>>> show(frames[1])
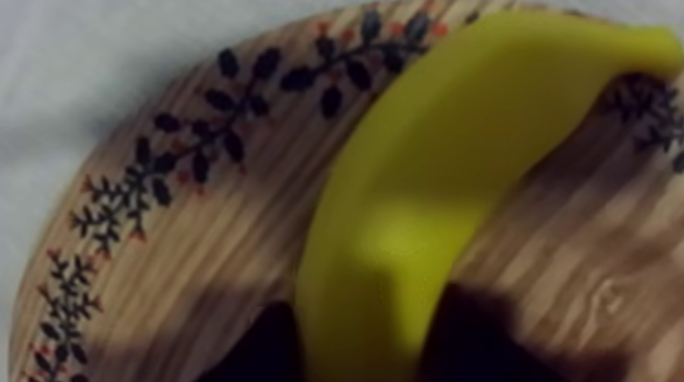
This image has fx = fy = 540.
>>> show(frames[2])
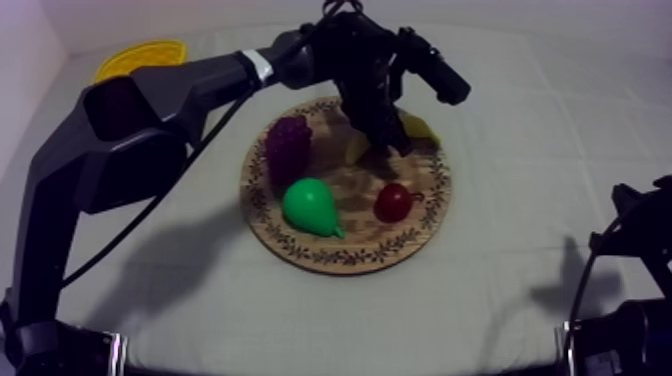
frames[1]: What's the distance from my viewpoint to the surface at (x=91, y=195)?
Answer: I'd say 15.0 cm.
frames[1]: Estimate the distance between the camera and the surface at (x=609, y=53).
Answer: Maybe 11.0 cm.
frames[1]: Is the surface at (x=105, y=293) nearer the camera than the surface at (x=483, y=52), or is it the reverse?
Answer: Looks like the surface at (x=483, y=52).
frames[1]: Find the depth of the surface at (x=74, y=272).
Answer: 15.7 cm from the camera.
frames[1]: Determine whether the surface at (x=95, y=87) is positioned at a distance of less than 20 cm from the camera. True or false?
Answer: true
